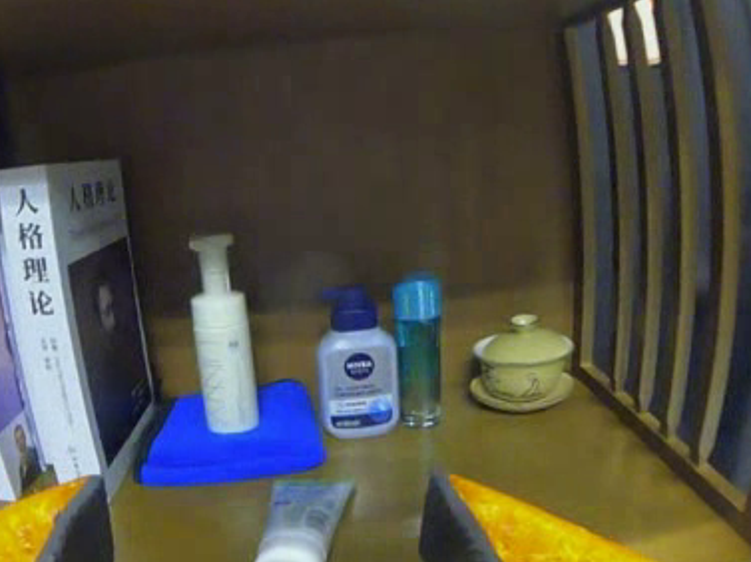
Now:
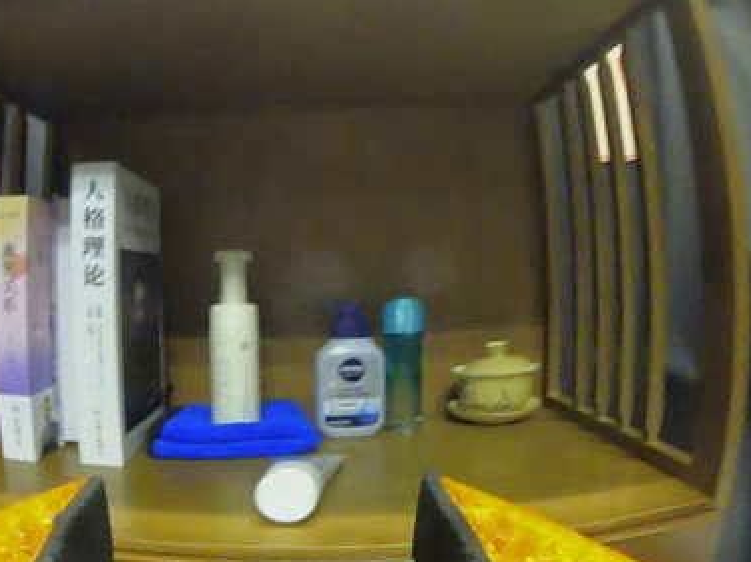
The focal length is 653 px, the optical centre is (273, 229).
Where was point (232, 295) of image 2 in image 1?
[214, 286]
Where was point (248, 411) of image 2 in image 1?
[244, 416]
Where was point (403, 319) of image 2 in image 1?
[416, 303]
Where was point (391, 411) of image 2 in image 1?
[405, 406]
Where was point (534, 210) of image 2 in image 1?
[564, 155]
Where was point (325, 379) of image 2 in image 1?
[330, 377]
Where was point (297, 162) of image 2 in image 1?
[281, 110]
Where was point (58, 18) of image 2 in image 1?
out of view
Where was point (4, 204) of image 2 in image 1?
out of view
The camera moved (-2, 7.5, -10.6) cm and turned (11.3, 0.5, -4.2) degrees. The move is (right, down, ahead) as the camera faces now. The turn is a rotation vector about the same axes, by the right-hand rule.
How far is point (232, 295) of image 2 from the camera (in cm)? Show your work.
Match in image 1: (214, 286)
Lens distortion: too large to triangulate
Depth ~ 57.9 cm
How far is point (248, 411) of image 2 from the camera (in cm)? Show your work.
Match in image 1: (244, 416)
Lens distortion: too large to triangulate
Depth ~ 55.6 cm
